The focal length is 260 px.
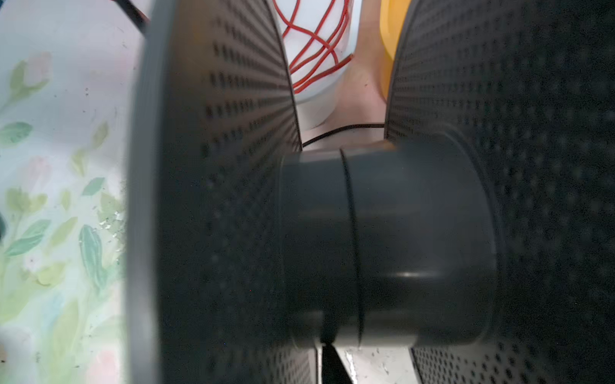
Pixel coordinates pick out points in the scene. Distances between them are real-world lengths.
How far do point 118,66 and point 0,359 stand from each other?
0.986ft

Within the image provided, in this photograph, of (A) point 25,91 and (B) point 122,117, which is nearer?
(B) point 122,117

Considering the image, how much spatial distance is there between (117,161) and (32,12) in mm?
253

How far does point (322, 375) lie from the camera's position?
78 mm

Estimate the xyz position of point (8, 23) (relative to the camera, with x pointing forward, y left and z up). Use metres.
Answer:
(0.327, 0.387, 0.203)

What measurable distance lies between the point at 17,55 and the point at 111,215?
0.255 meters

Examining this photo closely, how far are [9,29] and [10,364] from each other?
37.8 centimetres

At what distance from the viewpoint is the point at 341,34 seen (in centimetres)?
25.5

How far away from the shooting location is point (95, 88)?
0.937 ft

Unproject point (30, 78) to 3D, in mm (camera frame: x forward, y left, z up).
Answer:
(300, 334, 127)

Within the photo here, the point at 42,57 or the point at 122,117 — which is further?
the point at 42,57

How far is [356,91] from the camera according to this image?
0.250m

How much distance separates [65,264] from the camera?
23.5cm

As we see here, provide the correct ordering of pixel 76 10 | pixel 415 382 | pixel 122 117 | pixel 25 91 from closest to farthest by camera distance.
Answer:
1. pixel 415 382
2. pixel 122 117
3. pixel 25 91
4. pixel 76 10

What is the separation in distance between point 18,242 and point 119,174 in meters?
0.125

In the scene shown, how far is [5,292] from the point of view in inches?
9.20

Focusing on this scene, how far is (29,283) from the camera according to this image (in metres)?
0.234

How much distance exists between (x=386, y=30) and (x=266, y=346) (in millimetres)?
189

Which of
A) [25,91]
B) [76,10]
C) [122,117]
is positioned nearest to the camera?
[122,117]

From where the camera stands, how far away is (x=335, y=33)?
0.843 feet

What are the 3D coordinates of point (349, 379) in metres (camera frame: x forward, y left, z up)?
(0.075, -0.012, -0.053)

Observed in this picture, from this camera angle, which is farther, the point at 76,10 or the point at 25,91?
the point at 76,10

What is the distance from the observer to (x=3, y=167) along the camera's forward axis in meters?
0.272
